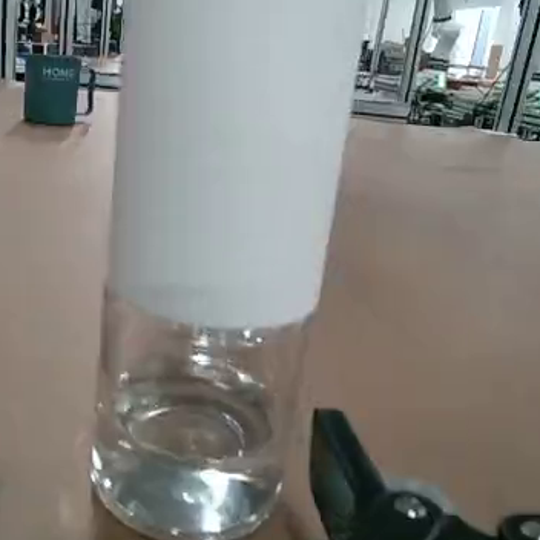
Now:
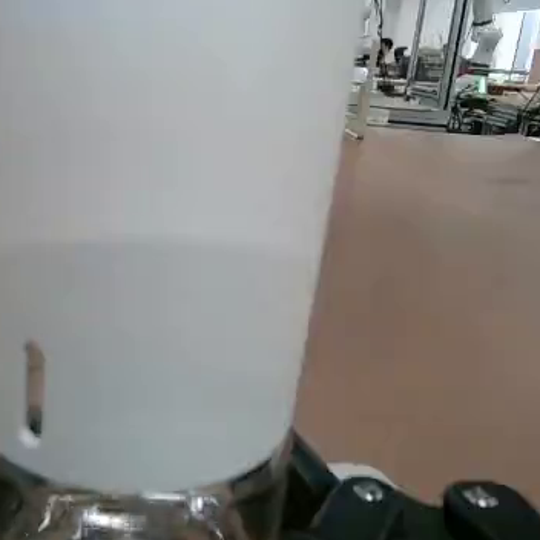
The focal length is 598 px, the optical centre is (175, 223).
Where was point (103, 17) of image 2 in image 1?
[190, 38]
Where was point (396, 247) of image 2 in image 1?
[359, 223]
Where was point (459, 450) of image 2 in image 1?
[408, 374]
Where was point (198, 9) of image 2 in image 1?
[248, 35]
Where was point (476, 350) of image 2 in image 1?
[425, 304]
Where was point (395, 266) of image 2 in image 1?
[358, 238]
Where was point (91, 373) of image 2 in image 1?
[168, 268]
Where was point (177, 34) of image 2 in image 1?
[234, 50]
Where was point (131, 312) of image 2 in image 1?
[196, 227]
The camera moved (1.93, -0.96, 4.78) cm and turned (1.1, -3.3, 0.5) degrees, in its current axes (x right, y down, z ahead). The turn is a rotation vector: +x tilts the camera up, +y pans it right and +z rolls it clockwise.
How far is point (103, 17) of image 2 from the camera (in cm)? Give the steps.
Same point in image 1: (190, 38)
Lens distortion: small
Without the rotation = (190, 38) rotated by (-1.1, 3.3, -0.5) degrees = (223, 50)
Shift in x = 223 - 103 = 120 px
Pixels from centre = 223 - 175 = 48 px
Depth = (focal length * move right - pixels from centre * move ahead) / shift = (598 * 1.93 - 48 * 4.78) / 120 = (1154.14 - 229.44) / 120 = 924.7 / 120 = 7.7 cm
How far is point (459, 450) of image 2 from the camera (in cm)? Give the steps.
Same point in image 1: (408, 374)
Lens distortion: small
Without the rotation = (408, 374) rotated by (-1.1, 3.3, -0.5) degrees = (451, 388)
Shift in y = 388 - 450 = -62 px
Pixels from centre = 388 - 223 = 165 px
Depth = (focal length * move down - pixels from centre * move ahead) / shift = (598 * (-0.96) - 165 * 4.78) / (-62) = (-574.08 - 788.7) / (-62) = -1362.78 / (-62) = 22.0 cm
